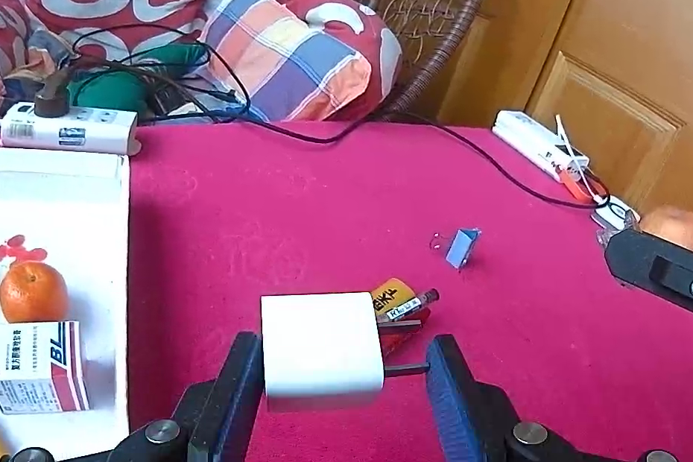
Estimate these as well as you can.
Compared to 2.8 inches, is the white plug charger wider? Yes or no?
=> No
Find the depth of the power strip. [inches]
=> 13.1
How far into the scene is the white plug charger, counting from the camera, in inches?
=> 4.3
